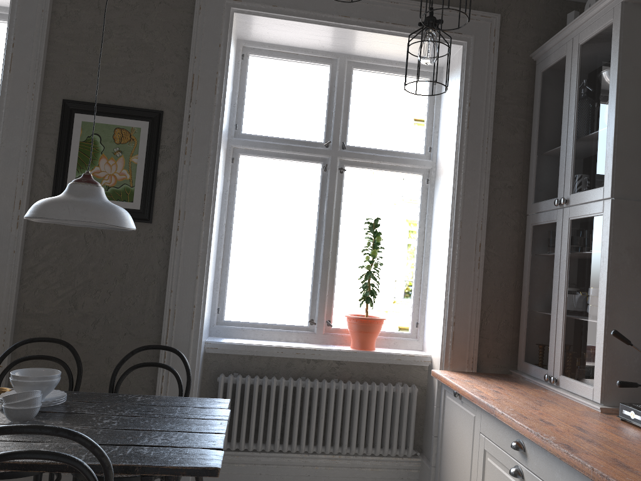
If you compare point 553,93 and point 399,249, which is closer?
point 553,93

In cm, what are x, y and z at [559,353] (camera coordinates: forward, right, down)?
(276, 107, 56)

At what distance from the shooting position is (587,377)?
2.53 meters

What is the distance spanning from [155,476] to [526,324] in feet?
7.13

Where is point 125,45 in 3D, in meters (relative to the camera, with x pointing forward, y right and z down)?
(3.03, -1.20, -1.07)

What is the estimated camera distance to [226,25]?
3.09 m

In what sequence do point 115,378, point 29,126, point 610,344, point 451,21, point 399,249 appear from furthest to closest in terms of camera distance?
point 399,249
point 451,21
point 29,126
point 115,378
point 610,344

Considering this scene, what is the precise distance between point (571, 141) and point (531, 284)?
0.82m

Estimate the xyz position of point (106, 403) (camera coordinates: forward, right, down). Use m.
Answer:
(2.34, -1.00, 0.69)

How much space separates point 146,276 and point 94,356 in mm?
495

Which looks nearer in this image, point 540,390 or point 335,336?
point 540,390

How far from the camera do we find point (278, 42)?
348 centimetres

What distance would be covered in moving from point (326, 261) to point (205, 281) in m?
0.81

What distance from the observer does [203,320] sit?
3015 millimetres

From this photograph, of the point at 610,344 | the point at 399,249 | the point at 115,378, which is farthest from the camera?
the point at 399,249

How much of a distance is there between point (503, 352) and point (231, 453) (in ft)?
5.49

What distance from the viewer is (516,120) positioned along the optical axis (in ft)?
10.9

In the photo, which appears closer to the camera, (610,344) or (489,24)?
(610,344)

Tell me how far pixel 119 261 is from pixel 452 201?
74.5 inches

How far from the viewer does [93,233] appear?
9.70 ft

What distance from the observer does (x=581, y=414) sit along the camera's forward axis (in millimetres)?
2289

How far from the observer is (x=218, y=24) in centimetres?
308

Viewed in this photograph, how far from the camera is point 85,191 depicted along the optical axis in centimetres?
201
